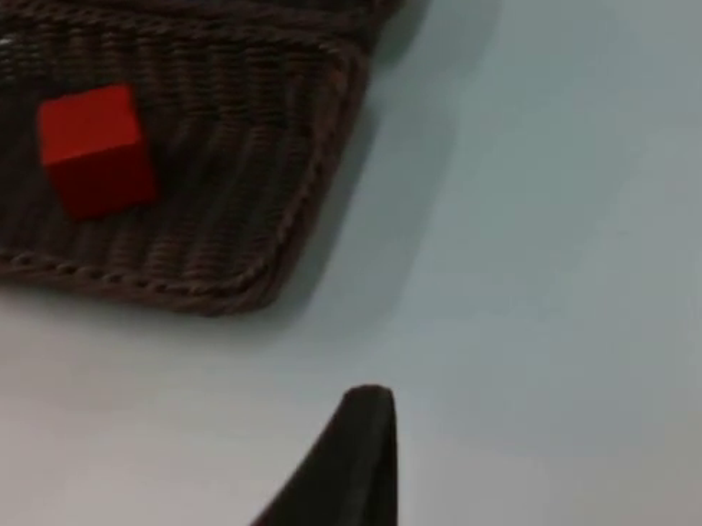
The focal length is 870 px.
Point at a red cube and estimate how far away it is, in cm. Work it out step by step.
Location: (97, 163)
Edge pixels: (78, 94), (110, 212)
Size in pixels = √((110 − 78)² + (212 − 94)²) = 122 px
Physical size ≈ 6.8 cm
Depth = focal length × physical size / size in pixels = 870 × 6.8 / 122 = 48.5 cm
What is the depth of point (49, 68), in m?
0.568
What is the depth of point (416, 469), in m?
0.408
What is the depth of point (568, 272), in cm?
47.8
